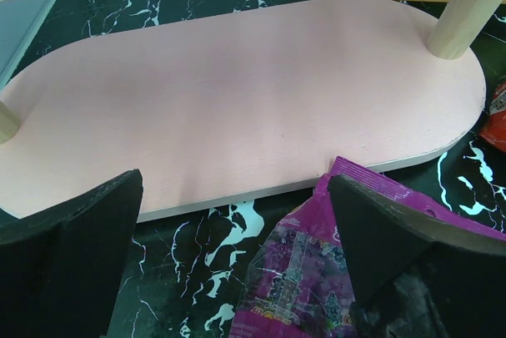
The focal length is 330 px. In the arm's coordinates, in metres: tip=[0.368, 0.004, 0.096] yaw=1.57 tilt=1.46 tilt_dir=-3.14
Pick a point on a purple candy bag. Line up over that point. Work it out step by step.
Purple candy bag: at (298, 295)
Spot straight below the gripper: (243, 240)
Gap right in the image ≈ 0.029 m
Gap up in the image ≈ -0.041 m
Image right, in the arm's axes = (cos(yaw), sin(yaw)) = (cos(1.57), sin(1.57)) = (0.001, 1.000)
Image up, in the arm's axes = (-sin(yaw), cos(yaw)) = (-1.000, 0.001)
Move = gap right × image right + gap up × image up = 0.029 × (0.001, 1.000) + (-0.041) × (-1.000, 0.001) = (0.041, 0.029) m
Target = tip + move = (0.368, 0.004) + (0.041, 0.029) = (0.409, 0.033) m
Distance to move = √(0.041² + 0.029²) = 0.050 m
Lined up already (within 0.02 m)? 0.050 ≥ 0.02, so no
